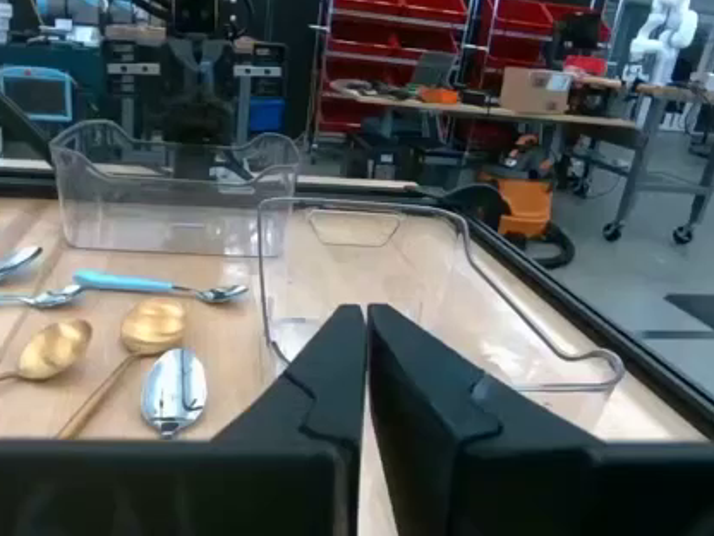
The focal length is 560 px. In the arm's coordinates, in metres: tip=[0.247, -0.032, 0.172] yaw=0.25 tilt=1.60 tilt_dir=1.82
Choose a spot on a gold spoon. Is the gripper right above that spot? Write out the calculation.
Gold spoon: pixel (55, 347)
Where the gripper would land: below the image
Gap right in the image ≈ -0.169 m
Gap up in the image ≈ 0.232 m
Image right, in the arm's axes = (cos(yaw), sin(yaw)) = (cos(0.25), sin(0.25)) = (0.969, 0.247)
Image up, in the arm's axes = (-sin(yaw), cos(yaw)) = (-0.247, 0.969)
Move = gap right × image right + gap up × image up = -0.169 × (0.969, 0.247) + 0.232 × (-0.247, 0.969) = (-0.221, 0.183) m
Goal = tip + move = (0.247, -0.032) + (-0.221, 0.183) = (0.026, 0.151) m
Distance to move = √((-0.221)² + 0.183²) = 0.287 m
Lined up (within 0.02 m)? 0.287 ≥ 0.02, so no
